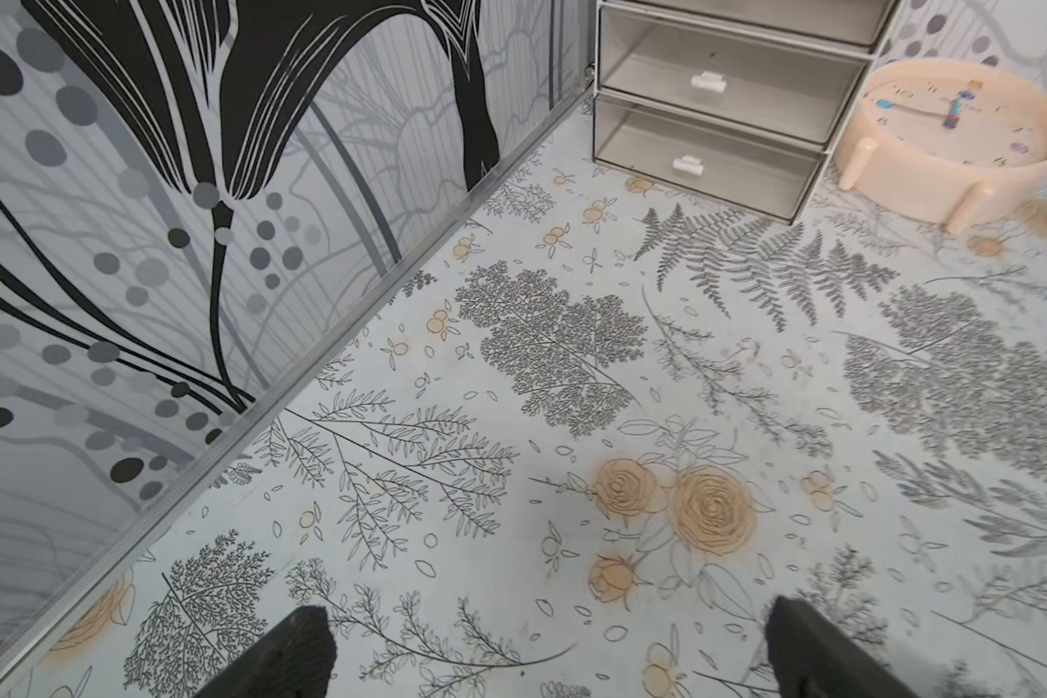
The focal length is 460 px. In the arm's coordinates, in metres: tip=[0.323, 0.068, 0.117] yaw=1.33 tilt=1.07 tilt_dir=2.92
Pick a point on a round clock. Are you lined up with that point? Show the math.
Round clock: at (956, 139)
Where the gripper would land if lowered straight down: (555, 660)
Gap right in the picture ~ 0.272 m
Gap up in the picture ~ 0.271 m
Picture right, in the arm's axes = (cos(yaw), sin(yaw)) = (cos(1.33), sin(1.33)) = (0.238, 0.971)
Picture up, in the arm's axes = (-sin(yaw), cos(yaw)) = (-0.971, 0.238)
Move = gap right * picture right + gap up * picture up = 0.272 * (0.238, 0.971) + 0.271 * (-0.971, 0.238) = (-0.198, 0.329) m
Goal = tip + move = (0.323, 0.068) + (-0.198, 0.329) = (0.125, 0.397) m
Length of the move = sqrt((-0.198)**2 + 0.329**2) = 0.384 m
Lined up (within 0.02 m)? 0.384 >= 0.02, so no
